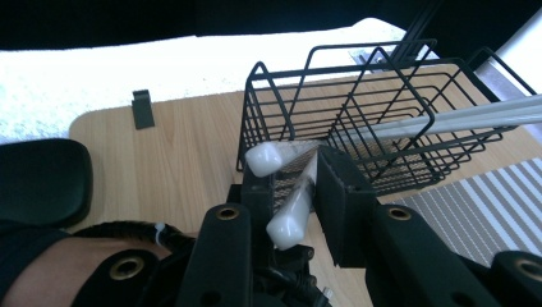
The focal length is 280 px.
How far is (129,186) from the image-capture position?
274 millimetres

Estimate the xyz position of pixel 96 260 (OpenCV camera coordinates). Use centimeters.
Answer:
(-10.1, 6.2, 16.0)

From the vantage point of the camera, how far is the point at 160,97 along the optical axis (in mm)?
1168

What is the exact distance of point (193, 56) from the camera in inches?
51.19

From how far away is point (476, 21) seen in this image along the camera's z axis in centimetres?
105.6

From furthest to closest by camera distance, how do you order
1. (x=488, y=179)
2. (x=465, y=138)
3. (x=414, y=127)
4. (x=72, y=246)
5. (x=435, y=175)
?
(x=488, y=179), (x=435, y=175), (x=414, y=127), (x=465, y=138), (x=72, y=246)

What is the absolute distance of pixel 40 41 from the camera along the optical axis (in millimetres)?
922

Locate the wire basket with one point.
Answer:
(385, 122)

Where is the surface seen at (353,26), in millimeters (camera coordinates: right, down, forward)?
(411, -627, 1368)

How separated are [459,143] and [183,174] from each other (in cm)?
25.0

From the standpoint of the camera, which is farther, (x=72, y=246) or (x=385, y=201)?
(x=385, y=201)

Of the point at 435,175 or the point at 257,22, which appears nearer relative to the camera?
the point at 435,175

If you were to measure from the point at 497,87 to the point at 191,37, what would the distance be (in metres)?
1.619

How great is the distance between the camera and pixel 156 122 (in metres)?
0.321

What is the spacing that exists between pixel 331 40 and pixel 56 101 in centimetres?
125.9

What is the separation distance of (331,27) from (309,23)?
0.130 m

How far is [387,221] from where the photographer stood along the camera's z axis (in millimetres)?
66

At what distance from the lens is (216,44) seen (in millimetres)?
1307
